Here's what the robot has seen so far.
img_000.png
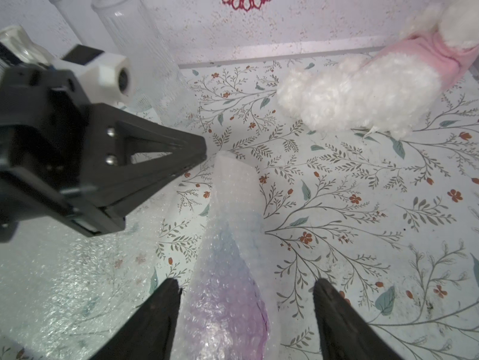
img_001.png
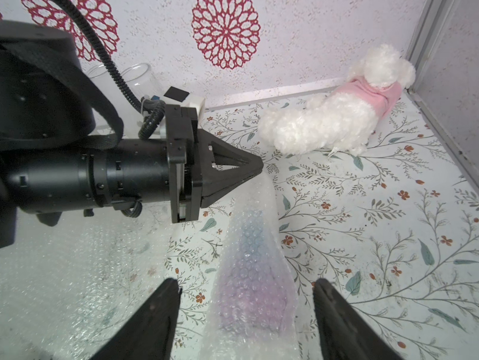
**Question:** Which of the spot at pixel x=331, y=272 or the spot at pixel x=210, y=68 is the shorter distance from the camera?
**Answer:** spot at pixel x=331, y=272

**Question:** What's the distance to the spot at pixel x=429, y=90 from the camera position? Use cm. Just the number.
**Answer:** 47.5

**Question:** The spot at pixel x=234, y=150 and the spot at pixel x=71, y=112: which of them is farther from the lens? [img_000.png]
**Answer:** spot at pixel x=234, y=150

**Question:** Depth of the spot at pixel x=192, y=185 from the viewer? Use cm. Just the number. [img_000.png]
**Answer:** 35.2

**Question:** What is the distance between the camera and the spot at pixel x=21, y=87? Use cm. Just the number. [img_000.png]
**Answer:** 10.5

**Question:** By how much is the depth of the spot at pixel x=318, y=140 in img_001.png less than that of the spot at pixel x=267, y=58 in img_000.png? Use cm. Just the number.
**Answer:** 17.1

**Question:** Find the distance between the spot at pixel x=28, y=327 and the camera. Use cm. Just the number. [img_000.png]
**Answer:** 29.4

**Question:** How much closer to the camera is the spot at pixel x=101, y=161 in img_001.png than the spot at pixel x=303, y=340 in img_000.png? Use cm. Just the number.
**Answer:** 6.8

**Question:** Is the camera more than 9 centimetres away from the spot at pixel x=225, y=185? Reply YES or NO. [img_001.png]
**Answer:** YES

